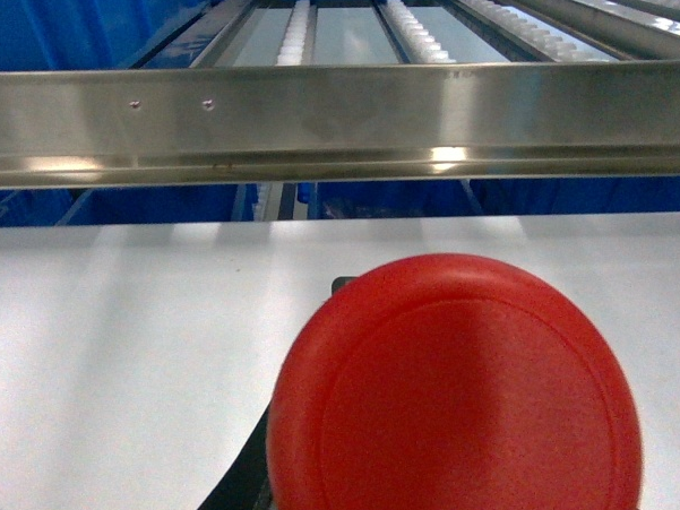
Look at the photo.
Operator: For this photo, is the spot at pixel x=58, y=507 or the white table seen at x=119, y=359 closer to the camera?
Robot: The spot at pixel x=58, y=507 is nearer the lens.
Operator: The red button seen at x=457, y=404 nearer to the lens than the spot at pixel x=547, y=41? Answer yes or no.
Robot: yes
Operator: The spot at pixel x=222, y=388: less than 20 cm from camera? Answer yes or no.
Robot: no
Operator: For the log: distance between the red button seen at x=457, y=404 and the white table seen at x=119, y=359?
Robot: Around 37.7 cm.
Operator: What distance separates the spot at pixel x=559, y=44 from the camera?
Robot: I'd estimate 52.4 cm.
